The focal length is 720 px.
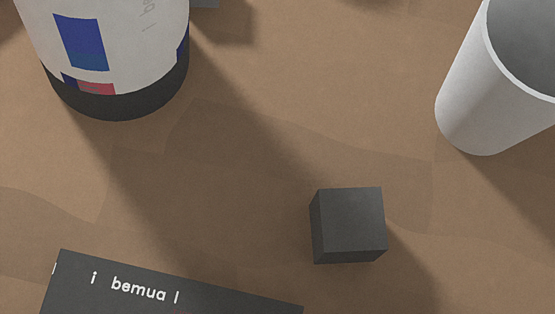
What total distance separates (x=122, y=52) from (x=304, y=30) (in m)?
0.151

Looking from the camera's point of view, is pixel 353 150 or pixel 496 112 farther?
pixel 353 150

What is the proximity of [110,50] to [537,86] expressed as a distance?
25.5cm

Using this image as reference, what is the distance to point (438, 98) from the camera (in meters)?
0.449

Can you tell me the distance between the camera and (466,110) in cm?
40.5

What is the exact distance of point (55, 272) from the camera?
0.379 meters

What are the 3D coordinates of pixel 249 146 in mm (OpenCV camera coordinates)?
(-17, -6, 438)

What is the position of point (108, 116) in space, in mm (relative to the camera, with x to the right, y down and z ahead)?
(-100, -24, 427)

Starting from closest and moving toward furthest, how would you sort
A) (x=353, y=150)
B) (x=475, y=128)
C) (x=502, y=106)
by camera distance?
(x=502, y=106) → (x=475, y=128) → (x=353, y=150)

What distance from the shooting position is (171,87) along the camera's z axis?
428 mm

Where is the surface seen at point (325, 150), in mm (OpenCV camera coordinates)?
(29, -4, 443)

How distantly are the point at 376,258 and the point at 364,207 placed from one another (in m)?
0.035

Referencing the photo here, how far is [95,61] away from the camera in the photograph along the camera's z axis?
0.358 meters

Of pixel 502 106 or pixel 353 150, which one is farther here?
pixel 353 150

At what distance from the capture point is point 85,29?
327 mm

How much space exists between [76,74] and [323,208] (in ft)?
0.488

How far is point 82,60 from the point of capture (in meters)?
0.358

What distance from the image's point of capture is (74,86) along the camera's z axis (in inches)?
15.50

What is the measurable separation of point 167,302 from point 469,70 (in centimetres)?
20.0

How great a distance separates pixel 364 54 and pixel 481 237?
0.136m

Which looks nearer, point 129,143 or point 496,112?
point 496,112

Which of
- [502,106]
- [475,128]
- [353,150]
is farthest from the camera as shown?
[353,150]

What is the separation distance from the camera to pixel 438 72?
0.469m
